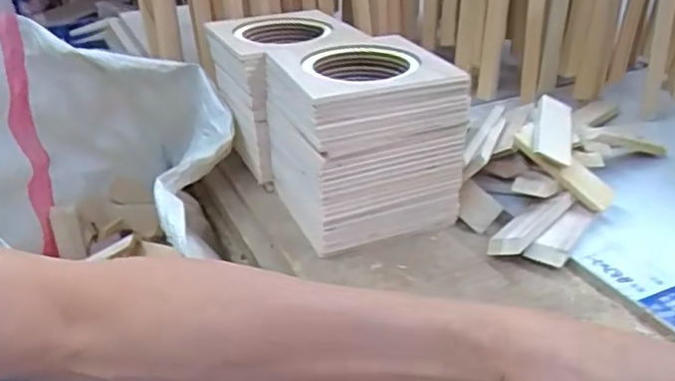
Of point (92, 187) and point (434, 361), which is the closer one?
point (434, 361)

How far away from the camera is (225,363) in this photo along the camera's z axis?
282mm

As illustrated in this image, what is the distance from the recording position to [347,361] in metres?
0.271

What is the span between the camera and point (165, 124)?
71.3 cm

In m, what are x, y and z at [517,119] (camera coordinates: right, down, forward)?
(0.169, -0.067, 0.581)

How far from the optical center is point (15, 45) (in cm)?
62.8

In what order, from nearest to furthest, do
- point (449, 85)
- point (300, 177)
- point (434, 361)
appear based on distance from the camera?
point (434, 361)
point (449, 85)
point (300, 177)

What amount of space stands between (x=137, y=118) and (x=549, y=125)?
17.58 inches

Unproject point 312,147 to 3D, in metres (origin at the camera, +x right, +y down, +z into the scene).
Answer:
(-0.019, -0.032, 0.454)

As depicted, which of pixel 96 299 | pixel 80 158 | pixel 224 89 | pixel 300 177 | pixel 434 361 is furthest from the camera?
pixel 80 158

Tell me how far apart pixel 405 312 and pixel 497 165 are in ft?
1.020

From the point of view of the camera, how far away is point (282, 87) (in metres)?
0.505

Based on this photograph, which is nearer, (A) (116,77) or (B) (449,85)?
(B) (449,85)

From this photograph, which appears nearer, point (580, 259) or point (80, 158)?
point (580, 259)

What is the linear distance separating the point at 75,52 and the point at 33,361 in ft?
1.365

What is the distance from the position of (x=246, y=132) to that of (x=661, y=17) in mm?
464

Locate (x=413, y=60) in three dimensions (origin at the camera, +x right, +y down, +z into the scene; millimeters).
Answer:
(62, -105, 499)

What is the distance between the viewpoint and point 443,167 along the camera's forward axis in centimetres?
49.2

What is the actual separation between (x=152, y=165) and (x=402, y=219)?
1.269 feet

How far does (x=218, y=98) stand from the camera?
0.663 meters

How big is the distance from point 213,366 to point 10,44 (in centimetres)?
49.6

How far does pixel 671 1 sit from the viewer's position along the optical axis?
65.1cm

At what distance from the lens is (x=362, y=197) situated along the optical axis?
0.474 metres
